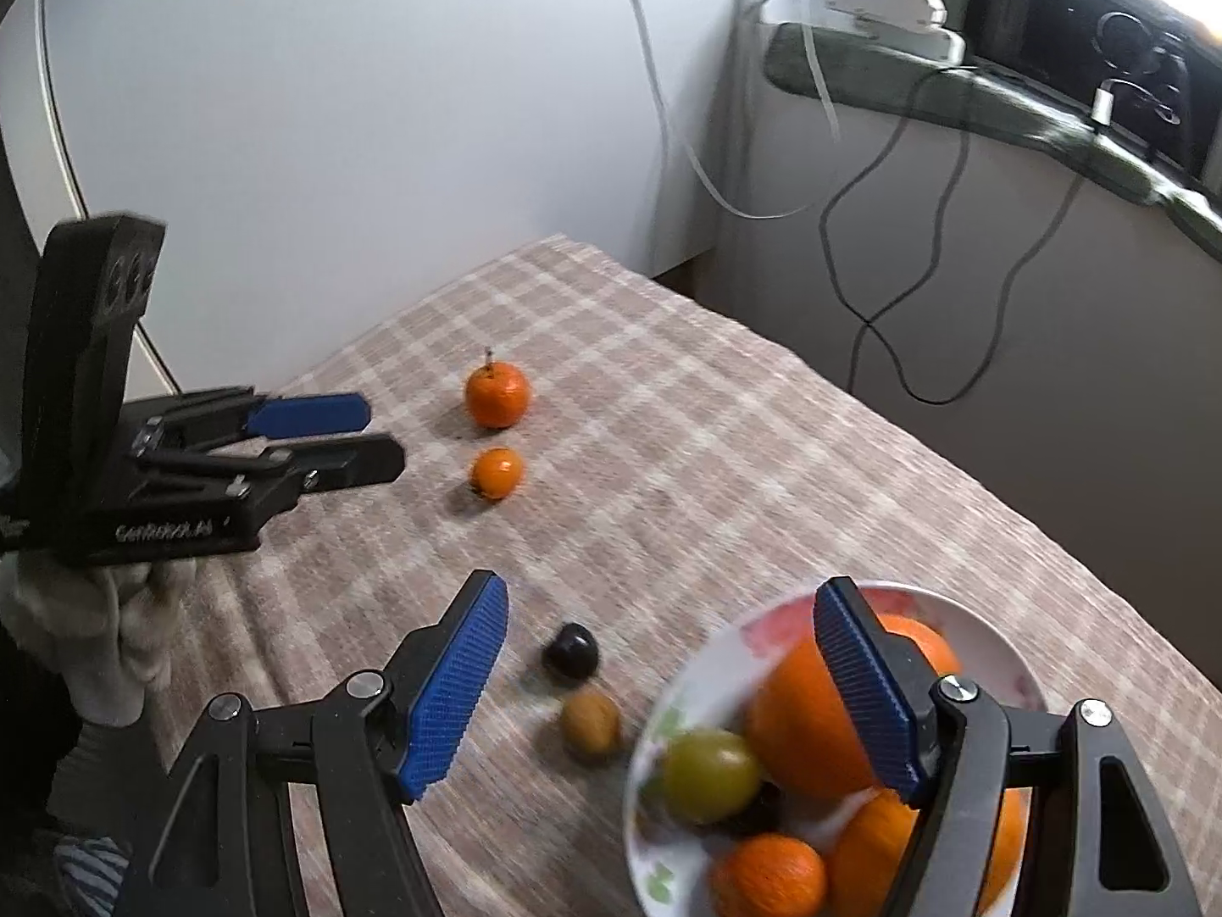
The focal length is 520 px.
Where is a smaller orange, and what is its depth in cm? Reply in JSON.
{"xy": [500, 467], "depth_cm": 25.1}
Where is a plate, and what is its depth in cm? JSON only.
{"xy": [679, 869], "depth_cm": 13.3}
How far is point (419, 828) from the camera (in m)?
0.150
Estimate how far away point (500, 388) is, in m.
0.274
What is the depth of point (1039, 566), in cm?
23.2
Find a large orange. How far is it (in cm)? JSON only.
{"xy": [863, 865], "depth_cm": 10.9}
